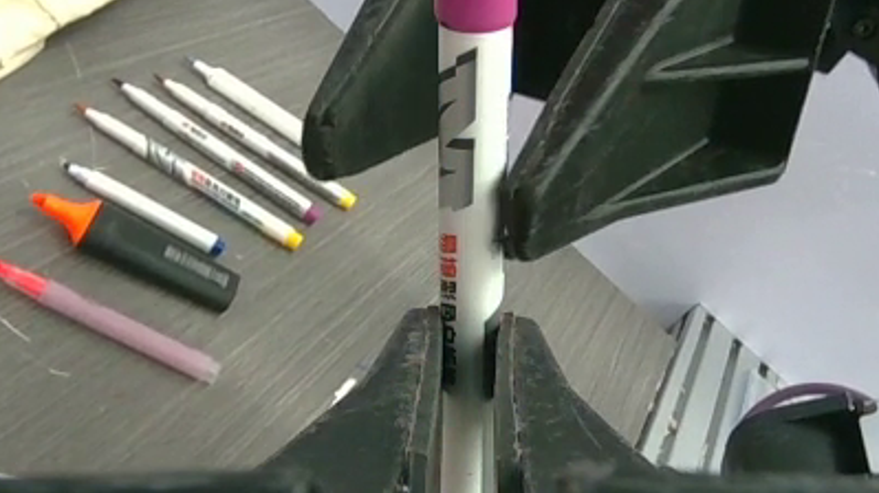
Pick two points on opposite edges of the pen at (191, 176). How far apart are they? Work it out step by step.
True size ≈ 13.5 cm
Endpoints: (78, 106), (301, 244)
Size in pixels = √((301 - 78)² + (244 - 106)²) = 262 px
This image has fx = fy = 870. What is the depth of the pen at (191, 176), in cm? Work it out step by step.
Distance = focal length × true size / size in pixels = 870 × 13.5 / 262 = 44.8 cm
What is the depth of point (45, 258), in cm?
37.8
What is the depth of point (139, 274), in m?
0.40
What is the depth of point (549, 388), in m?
0.11
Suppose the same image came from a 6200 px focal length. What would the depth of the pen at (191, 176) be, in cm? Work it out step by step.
Distance = focal length × true size / size in pixels = 6200 × 13.5 / 262 = 319.5 cm
